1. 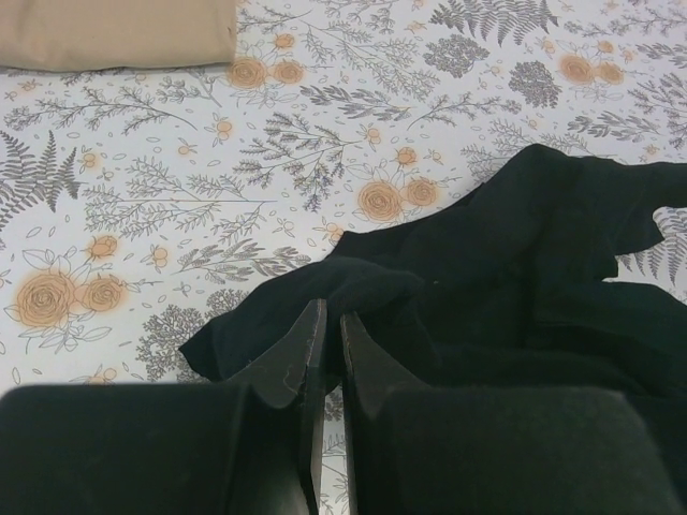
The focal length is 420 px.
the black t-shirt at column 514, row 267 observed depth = 13.4 in
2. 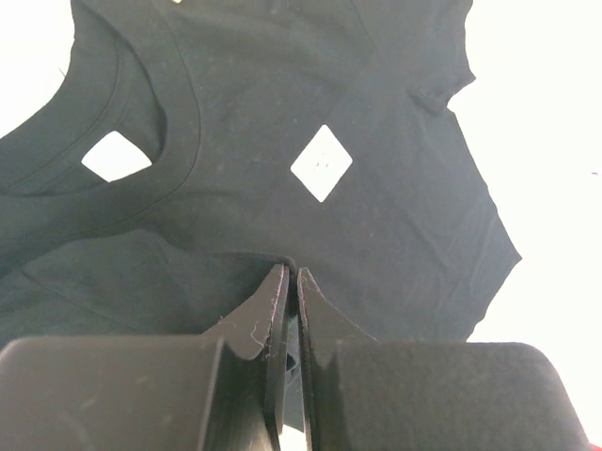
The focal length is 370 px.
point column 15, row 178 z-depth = 7.9 in
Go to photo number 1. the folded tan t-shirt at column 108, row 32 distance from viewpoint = 14.8 in
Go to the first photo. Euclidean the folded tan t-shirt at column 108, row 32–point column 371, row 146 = 10.2 in
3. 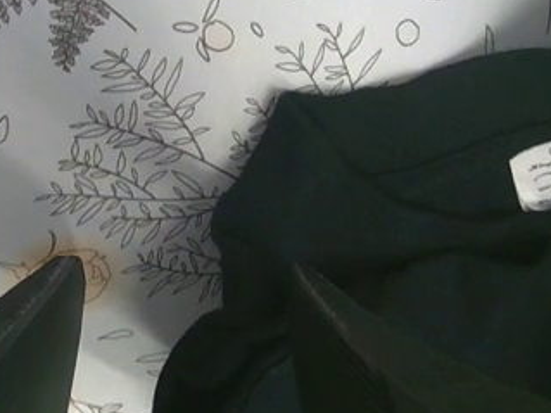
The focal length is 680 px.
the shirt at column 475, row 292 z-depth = 7.1 in
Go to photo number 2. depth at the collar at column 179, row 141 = 9.7 in
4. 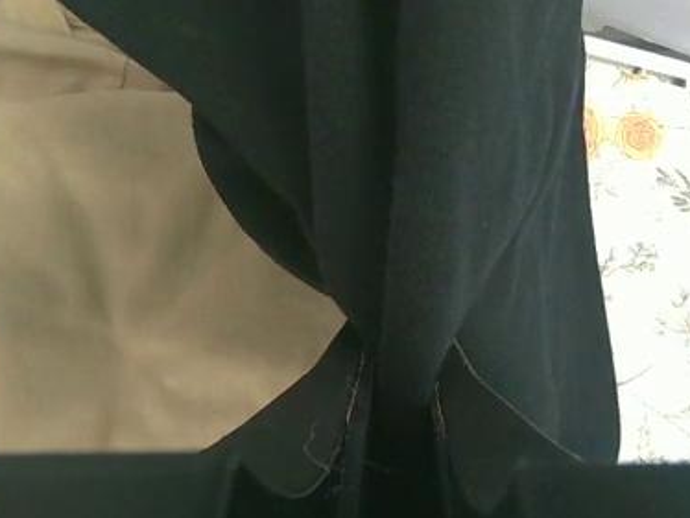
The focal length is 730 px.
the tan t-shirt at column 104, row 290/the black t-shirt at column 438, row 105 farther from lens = the tan t-shirt
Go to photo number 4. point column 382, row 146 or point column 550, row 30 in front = point column 382, row 146
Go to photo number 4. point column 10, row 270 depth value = 11.6 in
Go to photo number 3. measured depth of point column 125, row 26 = 5.2 in
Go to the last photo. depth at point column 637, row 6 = 13.7 in
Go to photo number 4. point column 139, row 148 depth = 12.4 in
